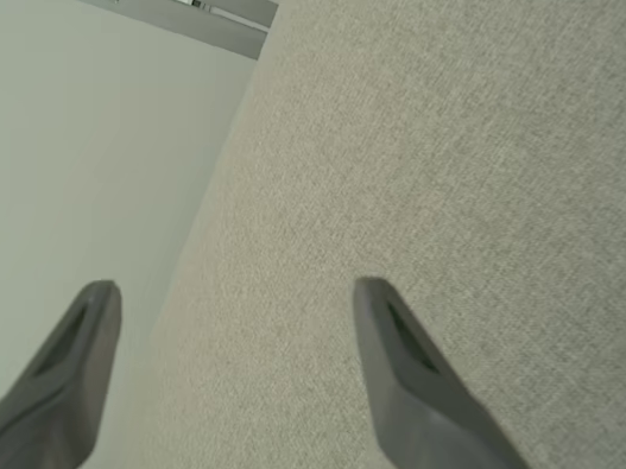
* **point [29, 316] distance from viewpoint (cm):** 86
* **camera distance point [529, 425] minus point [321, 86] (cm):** -14
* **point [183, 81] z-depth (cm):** 77
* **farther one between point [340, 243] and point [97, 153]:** point [97, 153]
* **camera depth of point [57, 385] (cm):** 8
